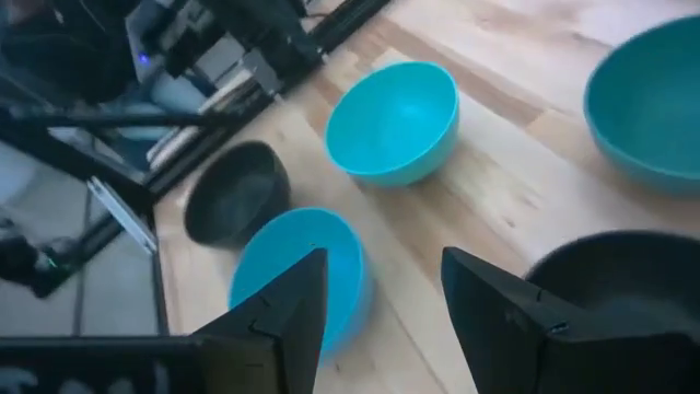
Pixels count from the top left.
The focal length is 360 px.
How much further along its pointing direction must the tool tip go to reach the level of the cyan bowl at column 395, row 116?
~352mm
so is the dark bowl at column 623, row 274 left of the tool tip or what
Answer yes or no.
no
how far r the fingers from the black bowl at column 242, row 192
~416mm
The cyan bowl at column 395, row 116 — left of the gripper or not? Answer yes or no.
no
how far from the teal-green bowl at column 642, row 89 are the gripper tips right now
~324mm
What forward distance along the gripper's axis separates the fingertips from the dark bowl at column 623, row 274?
~108mm
